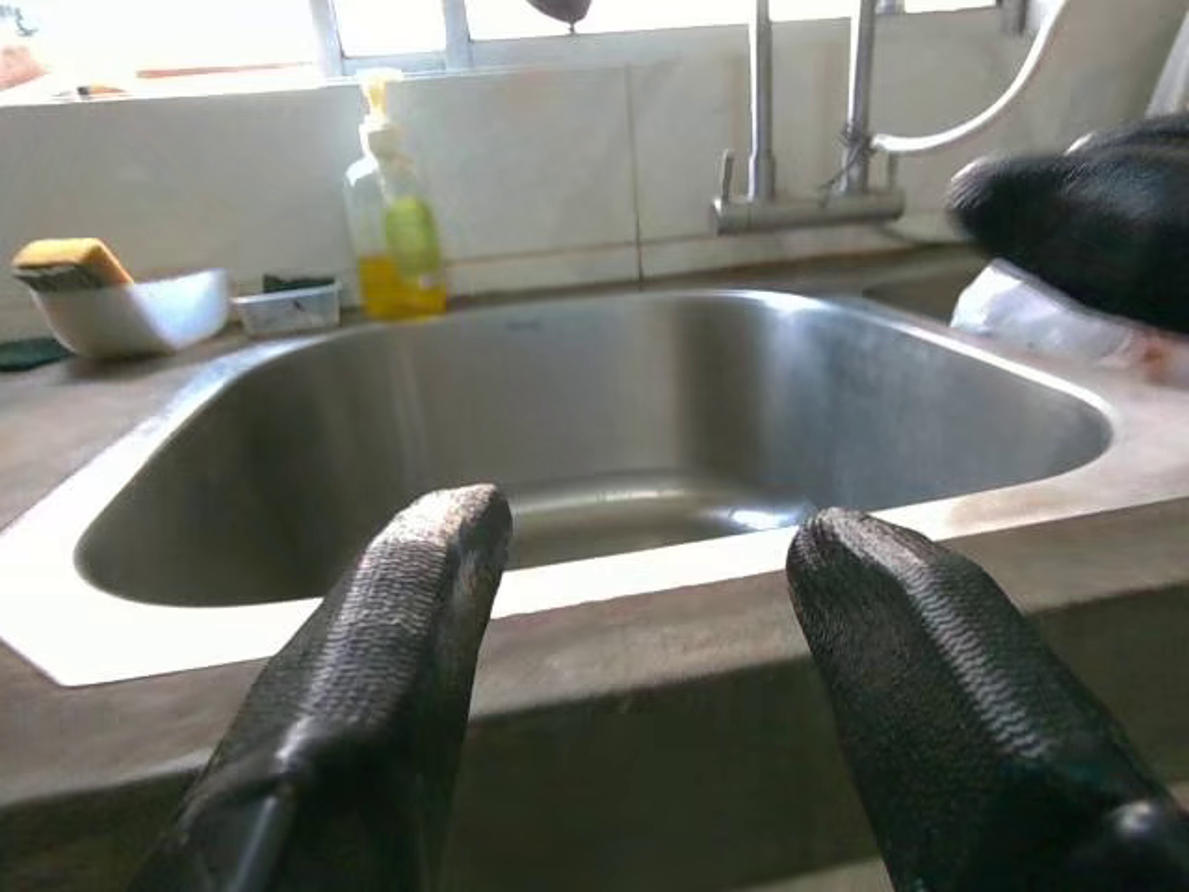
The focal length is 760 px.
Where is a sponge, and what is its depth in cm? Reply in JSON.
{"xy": [51, 264], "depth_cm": 50.7}
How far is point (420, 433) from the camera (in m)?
0.632
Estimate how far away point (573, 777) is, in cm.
16.7
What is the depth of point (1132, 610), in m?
0.186
